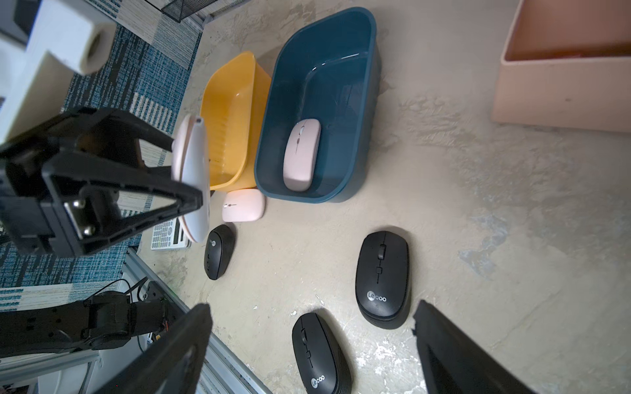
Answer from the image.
Toward which side of the frame must the white logo near (373, 297) be moved to get to the black oval mouse near (220, 244)? Say left or right.
left

which direction does the blue storage box near (327, 71) need to be dragged to reach the black oval mouse near (220, 244), right or left?
left

depth check: moving the white logo near (373, 297) to the black oval mouse near (220, 244), does it go closer to the camera or farther from it?
farther

camera-relative depth of the blue storage box near (327, 71) versus the white logo near (373, 297): farther or closer?
farther

In the image, going from the blue storage box near (327, 71) to the white logo near (373, 297), is the direction up or down?
down

